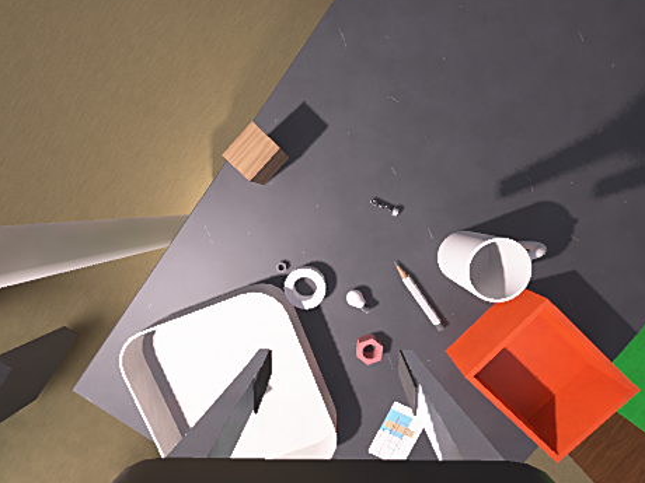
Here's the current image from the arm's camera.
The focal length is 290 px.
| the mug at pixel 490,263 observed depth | 0.368 m |
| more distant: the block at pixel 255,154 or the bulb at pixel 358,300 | The bulb |
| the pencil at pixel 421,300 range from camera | 0.379 m |
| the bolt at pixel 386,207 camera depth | 0.368 m |
